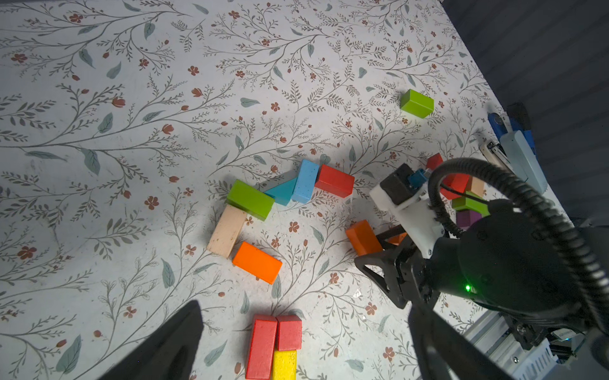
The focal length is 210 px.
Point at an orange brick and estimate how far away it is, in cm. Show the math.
Location: (256, 261)
Edges: (237, 251), (277, 274)
Size in the image = √((277 − 237)² + (274 − 251)²) = 46 px
Real size ≈ 5.8 cm
Depth = focal length × real size ÷ size in the image = 210 × 5.8 ÷ 46 = 26.5 cm
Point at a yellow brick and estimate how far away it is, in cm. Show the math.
Location: (284, 365)
Edges: (272, 365), (296, 365)
Size in the image = 296 − 272 = 24 px
Real size ≈ 2.9 cm
Depth = focal length × real size ÷ size in the image = 210 × 2.9 ÷ 24 = 25.4 cm
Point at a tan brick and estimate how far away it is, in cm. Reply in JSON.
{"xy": [226, 235], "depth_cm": 27.2}
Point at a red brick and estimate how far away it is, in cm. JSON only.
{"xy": [334, 181], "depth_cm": 33.5}
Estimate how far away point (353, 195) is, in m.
0.37
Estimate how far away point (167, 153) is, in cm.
30.6
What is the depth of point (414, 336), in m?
0.09
